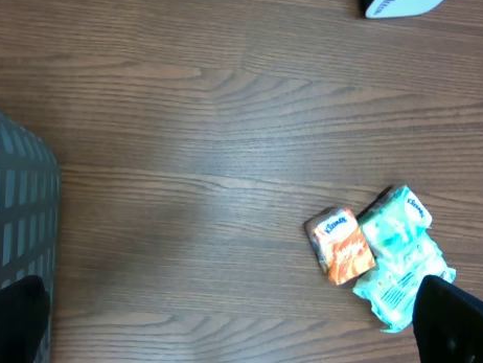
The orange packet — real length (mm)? 80 millimeters.
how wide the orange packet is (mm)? 56 millimeters.
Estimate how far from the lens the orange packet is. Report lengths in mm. 376 millimeters.
